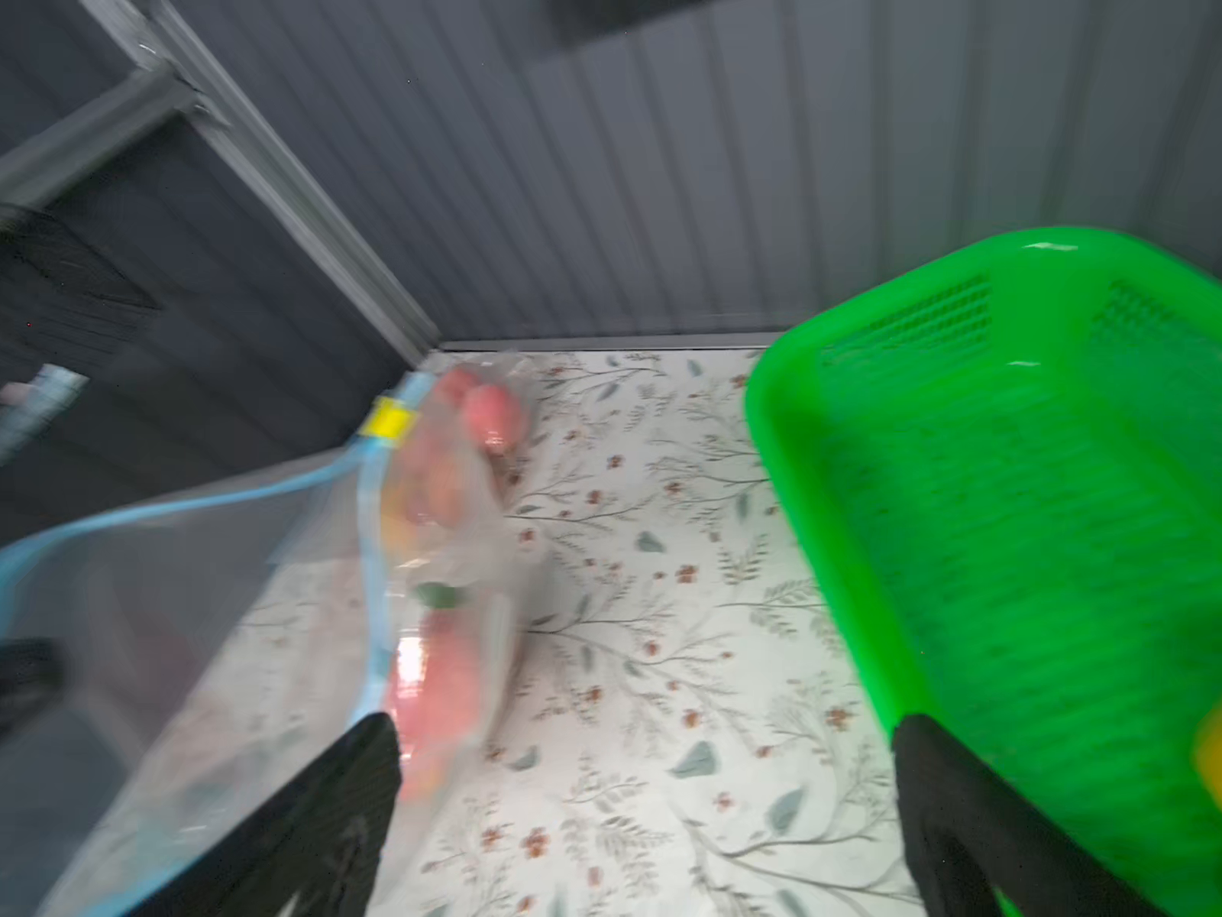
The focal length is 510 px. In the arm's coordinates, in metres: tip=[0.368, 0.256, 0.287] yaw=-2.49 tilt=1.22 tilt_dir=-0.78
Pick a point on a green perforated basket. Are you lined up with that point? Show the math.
Green perforated basket: at (1089, 479)
Spot straight below the gripper: (824, 876)
Offset right in the image ≈ 0.216 m
Offset up in the image ≈ 0.191 m
Image right, in the arm's axes = (cos(yaw), sin(yaw)) = (cos(-2.49), sin(-2.49)) = (-0.795, -0.606)
Image up, in the arm's axes = (-sin(yaw), cos(yaw)) = (0.606, -0.795)
Move = offset right × image right + offset up × image up = 0.216 × (-0.795, -0.606) + 0.191 × (0.606, -0.795) = (-0.056, -0.283) m
Goal = tip + move = (0.368, 0.256) + (-0.056, -0.283) = (0.312, -0.027) m
Distance to move = √((-0.056)² + (-0.283)²) = 0.288 m
Lined up (within 0.02 m)? 0.288 ≥ 0.02, so no
